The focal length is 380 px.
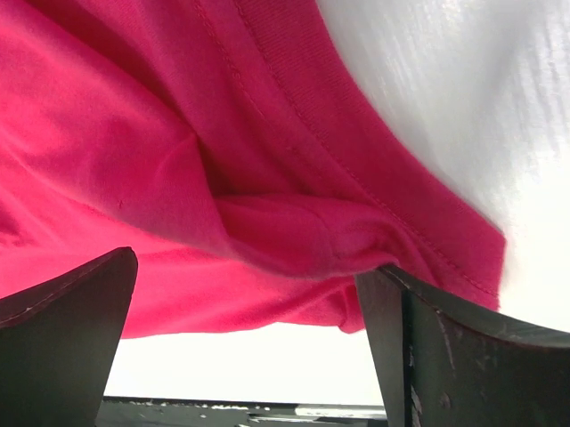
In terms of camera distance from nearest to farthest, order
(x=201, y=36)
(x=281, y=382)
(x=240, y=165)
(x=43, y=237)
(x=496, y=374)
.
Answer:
(x=496, y=374) → (x=201, y=36) → (x=240, y=165) → (x=43, y=237) → (x=281, y=382)

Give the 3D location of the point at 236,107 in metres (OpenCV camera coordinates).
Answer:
(-0.015, -0.033, 0.119)

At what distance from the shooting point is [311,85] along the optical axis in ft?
0.364

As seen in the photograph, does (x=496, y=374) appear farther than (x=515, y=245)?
No

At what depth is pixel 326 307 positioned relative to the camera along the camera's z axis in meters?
0.171

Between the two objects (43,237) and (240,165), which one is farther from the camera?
(43,237)

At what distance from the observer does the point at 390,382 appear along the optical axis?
11.6cm

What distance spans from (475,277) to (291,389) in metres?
0.170

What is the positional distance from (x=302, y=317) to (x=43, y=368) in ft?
0.378

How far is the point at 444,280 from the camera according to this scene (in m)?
0.144

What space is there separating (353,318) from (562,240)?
8.3cm

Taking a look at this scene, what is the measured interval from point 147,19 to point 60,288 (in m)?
0.078

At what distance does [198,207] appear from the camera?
127 millimetres

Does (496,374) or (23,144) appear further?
(23,144)

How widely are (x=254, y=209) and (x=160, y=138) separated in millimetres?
40

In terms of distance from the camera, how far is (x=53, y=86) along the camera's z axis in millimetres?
126

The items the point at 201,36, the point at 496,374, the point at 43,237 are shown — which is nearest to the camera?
the point at 496,374

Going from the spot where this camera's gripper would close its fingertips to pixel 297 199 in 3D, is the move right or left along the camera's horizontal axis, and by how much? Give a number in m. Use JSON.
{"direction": "right", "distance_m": 0.020}

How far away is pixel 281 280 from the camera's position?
162mm

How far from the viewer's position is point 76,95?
12.6cm

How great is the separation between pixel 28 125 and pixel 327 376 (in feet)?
0.685

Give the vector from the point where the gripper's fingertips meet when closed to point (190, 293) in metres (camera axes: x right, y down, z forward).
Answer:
(-0.033, 0.024, 0.044)

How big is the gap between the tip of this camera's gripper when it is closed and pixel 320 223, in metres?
0.036

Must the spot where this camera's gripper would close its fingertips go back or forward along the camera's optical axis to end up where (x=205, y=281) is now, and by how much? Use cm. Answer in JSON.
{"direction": "forward", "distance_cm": 3.4}

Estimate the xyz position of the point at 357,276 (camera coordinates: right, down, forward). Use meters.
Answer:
(0.029, 0.025, 0.154)

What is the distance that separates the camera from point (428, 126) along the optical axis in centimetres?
11.3

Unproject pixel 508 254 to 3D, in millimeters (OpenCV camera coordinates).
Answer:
(78, 14, 138)
